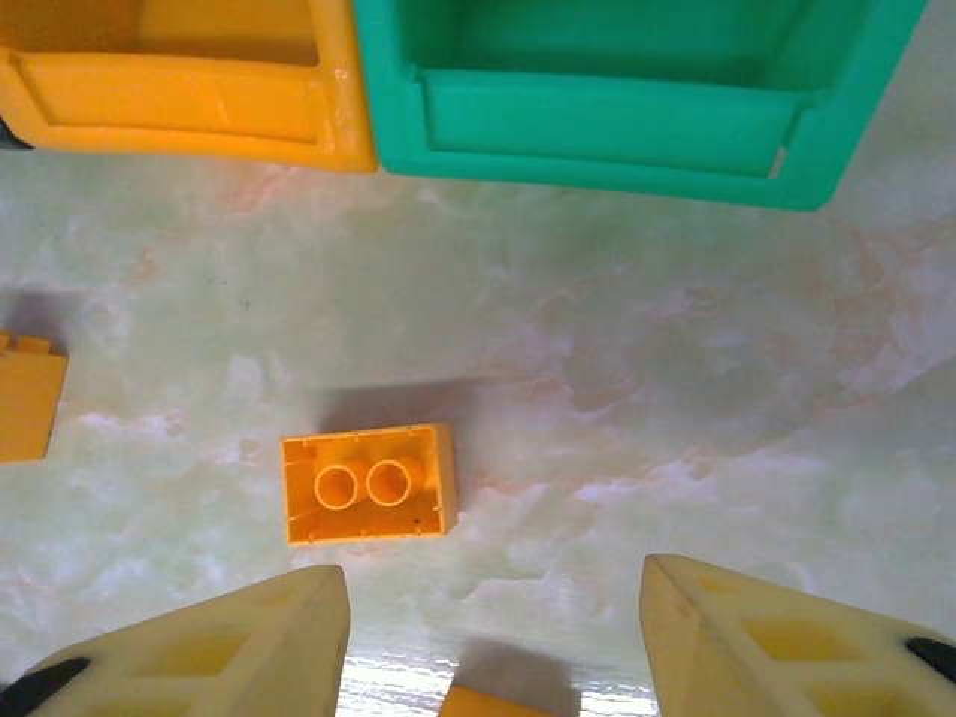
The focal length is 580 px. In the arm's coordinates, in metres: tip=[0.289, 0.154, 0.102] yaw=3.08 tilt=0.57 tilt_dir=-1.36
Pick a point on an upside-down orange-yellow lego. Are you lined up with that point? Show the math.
Upside-down orange-yellow lego: at (368, 484)
Going straight down, the gripper lands at: (541, 508)
Gap right in the image: about -0.048 m
Gap up in the image: about 0.010 m
Image right, in the arm's axes = (cos(yaw), sin(yaw)) = (cos(3.08), sin(3.08)) = (-0.998, 0.062)
Image up, in the arm's axes = (-sin(yaw), cos(yaw)) = (-0.062, -0.998)
Move = gap right * image right + gap up * image up = -0.048 * (-0.998, 0.062) + 0.010 * (-0.062, -0.998) = (0.047, -0.013) m
Target = tip + move = (0.289, 0.154) + (0.047, -0.013) = (0.336, 0.141) m
Length of the move = sqrt(0.047^2 + (-0.013)^2) = 0.049 m
Lined up (within 0.02 m)? 0.049 >= 0.02, so no
